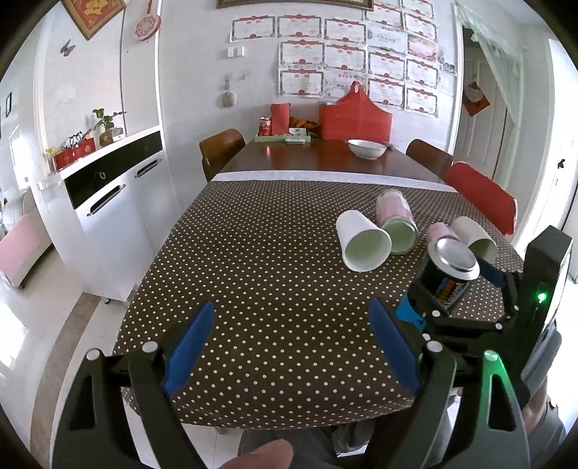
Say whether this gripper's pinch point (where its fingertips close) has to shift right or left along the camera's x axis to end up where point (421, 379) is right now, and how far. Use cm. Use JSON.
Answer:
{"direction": "right", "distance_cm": 4.5}

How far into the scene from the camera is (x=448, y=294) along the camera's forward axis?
0.171m

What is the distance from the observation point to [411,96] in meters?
1.094

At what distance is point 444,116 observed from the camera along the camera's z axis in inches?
44.67

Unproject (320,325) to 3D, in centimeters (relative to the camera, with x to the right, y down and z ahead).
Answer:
(3.5, 9.9, 24.8)

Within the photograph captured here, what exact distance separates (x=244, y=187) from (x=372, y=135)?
0.921m

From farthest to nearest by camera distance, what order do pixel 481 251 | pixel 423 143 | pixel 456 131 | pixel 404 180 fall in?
pixel 456 131 > pixel 423 143 > pixel 404 180 > pixel 481 251

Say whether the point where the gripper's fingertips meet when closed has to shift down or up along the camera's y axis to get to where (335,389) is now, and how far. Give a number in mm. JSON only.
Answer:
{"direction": "down", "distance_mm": 110}

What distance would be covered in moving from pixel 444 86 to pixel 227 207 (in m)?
1.689

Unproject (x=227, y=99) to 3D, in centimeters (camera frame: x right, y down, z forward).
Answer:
(-40.2, -90.2, 116.2)

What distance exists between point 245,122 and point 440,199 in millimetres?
1205

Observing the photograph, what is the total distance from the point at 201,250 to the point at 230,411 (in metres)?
0.263

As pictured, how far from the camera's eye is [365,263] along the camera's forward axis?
32.5 cm

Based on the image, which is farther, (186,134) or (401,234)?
(186,134)

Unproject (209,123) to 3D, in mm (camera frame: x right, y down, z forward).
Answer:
(-536, -778, 1255)

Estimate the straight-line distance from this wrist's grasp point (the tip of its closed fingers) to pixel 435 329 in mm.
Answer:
118

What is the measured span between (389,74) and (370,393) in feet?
5.221

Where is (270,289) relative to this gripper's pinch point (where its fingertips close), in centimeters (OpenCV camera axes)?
(-2.7, 2.9, 16.3)

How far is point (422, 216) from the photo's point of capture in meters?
0.461

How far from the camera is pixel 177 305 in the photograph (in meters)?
0.261

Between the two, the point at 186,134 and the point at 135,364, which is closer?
the point at 135,364

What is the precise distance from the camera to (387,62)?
971 millimetres

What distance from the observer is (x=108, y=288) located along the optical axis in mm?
934

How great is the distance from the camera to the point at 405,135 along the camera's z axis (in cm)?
126.8

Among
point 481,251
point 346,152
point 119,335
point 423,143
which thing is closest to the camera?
point 119,335

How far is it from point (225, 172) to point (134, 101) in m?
1.261

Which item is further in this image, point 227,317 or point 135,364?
point 227,317
